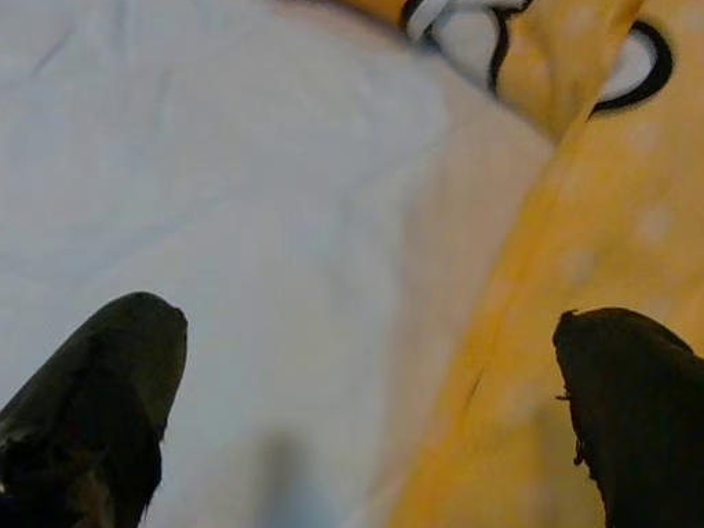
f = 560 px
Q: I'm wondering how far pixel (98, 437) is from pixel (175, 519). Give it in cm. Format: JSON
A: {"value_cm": 11.4}
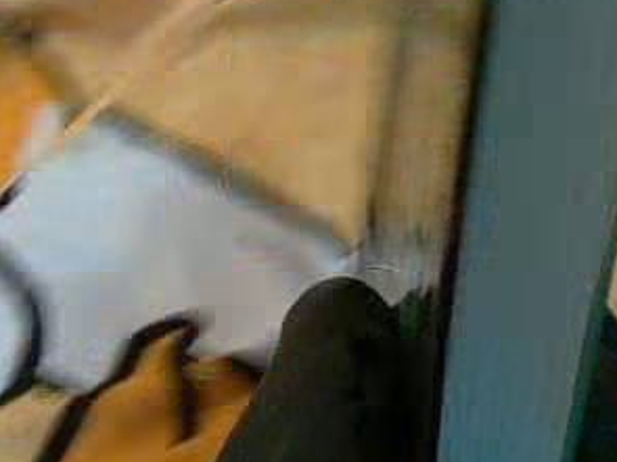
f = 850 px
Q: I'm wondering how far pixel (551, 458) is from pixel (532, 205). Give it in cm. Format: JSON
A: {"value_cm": 1.9}
